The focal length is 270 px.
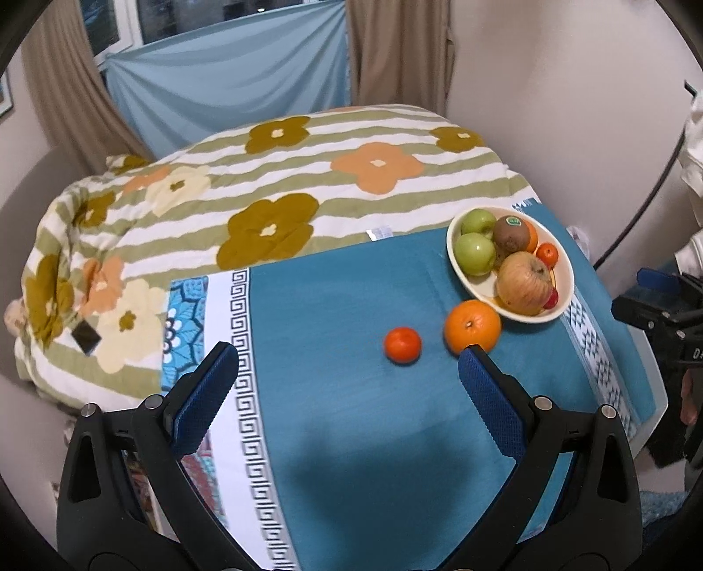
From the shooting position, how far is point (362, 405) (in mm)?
244

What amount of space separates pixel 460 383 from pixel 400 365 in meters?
0.069

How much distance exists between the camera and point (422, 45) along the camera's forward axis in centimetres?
100.0

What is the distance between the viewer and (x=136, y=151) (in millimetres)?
1052

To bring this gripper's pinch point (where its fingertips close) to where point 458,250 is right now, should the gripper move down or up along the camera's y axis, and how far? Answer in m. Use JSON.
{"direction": "up", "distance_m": 0.057}

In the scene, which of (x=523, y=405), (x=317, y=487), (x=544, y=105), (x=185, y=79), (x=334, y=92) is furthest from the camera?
(x=334, y=92)

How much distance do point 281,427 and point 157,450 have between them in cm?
22.1

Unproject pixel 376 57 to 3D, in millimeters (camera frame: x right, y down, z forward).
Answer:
(133, -1036, 1024)

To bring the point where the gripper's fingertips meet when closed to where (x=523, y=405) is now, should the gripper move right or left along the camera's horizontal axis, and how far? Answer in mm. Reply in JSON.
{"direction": "right", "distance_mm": 54}

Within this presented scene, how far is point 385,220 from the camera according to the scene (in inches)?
26.72

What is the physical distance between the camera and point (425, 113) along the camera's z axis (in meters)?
1.121

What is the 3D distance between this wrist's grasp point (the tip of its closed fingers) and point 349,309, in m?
0.183

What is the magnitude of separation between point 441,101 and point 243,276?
1.425 metres

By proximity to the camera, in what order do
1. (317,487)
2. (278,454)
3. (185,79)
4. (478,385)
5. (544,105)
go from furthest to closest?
1. (185,79)
2. (544,105)
3. (278,454)
4. (317,487)
5. (478,385)

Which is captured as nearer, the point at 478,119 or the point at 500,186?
the point at 500,186

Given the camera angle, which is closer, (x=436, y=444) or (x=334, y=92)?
(x=436, y=444)

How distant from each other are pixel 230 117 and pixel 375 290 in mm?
1389

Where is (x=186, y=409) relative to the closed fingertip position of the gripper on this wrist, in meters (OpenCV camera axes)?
(-0.048, 0.007, -0.069)

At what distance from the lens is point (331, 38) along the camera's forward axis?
1.023 meters

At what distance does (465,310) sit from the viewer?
0.251 metres

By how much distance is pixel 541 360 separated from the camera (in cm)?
25.2

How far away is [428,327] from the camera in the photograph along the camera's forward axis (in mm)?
294

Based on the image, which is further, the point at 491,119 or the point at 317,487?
the point at 491,119

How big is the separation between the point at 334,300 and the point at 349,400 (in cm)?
12.1

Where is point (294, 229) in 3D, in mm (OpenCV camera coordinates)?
(-137, -97, 654)

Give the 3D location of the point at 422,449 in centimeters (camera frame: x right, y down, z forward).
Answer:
(7.0, 17.4, 21.2)

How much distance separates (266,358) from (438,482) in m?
0.224
